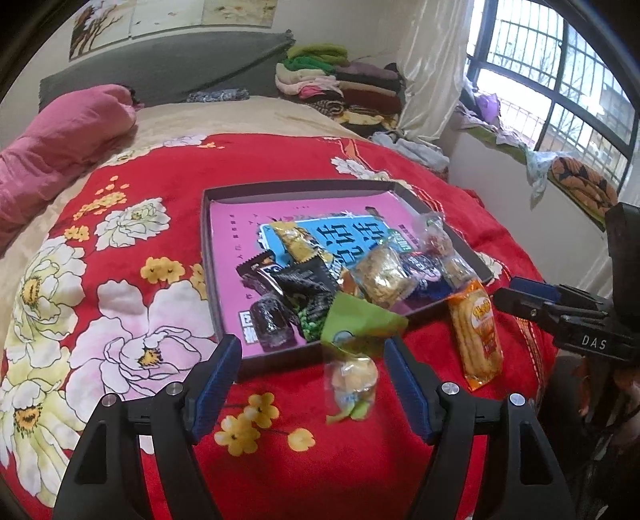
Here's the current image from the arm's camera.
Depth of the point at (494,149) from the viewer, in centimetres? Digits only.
120.5
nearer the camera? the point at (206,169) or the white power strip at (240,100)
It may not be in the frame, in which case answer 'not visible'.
not visible
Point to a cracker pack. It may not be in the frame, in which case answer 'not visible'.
(476,336)
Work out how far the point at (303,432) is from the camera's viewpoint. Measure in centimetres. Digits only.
13.9
